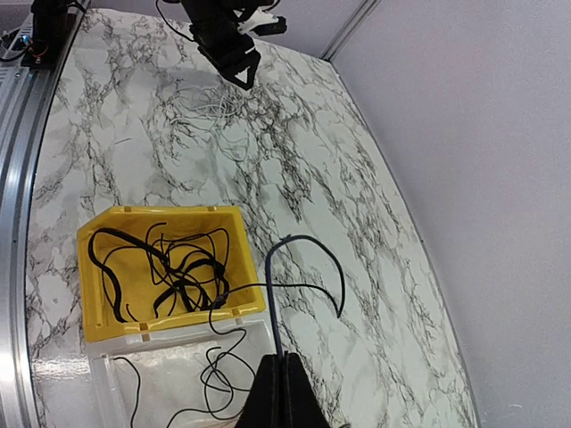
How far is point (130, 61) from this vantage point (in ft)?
1.575

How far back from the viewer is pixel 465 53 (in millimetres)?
542

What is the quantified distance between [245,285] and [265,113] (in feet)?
1.256

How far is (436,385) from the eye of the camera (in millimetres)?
452

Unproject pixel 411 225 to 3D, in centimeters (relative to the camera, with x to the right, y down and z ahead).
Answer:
(29.7, 3.0, 64.2)

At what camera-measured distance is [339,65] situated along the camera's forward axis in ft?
2.917

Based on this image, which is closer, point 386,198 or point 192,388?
point 192,388

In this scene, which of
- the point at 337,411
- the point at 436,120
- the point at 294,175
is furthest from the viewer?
the point at 436,120

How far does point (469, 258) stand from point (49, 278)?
714mm

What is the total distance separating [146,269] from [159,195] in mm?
106

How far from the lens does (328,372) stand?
375 millimetres

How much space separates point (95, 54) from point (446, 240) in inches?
31.73

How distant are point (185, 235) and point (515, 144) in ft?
1.993

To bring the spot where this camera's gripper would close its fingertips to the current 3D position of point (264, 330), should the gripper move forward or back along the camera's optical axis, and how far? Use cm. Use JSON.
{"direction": "forward", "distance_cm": 19.5}

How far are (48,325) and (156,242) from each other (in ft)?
0.515

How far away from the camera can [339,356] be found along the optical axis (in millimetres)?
396

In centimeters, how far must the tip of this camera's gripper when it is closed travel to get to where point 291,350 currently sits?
30.2

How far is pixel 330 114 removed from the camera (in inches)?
27.68

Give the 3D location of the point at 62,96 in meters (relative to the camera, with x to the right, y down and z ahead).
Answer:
(-0.336, -0.179, 0.375)

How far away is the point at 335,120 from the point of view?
700mm

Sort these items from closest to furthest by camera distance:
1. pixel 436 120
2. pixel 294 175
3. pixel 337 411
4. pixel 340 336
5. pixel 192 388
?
pixel 192 388 < pixel 337 411 < pixel 340 336 < pixel 294 175 < pixel 436 120

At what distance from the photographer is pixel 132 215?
27.6 cm

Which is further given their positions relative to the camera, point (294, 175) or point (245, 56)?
point (294, 175)

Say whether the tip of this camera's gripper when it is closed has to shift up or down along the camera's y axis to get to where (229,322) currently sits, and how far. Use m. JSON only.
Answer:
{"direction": "down", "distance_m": 0.051}

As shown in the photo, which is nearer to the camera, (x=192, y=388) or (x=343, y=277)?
(x=192, y=388)

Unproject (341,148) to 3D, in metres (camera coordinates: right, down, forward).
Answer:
(0.137, -0.137, 0.649)

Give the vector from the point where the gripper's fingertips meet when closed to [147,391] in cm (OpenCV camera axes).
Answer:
(-13.7, 13.5, 16.8)
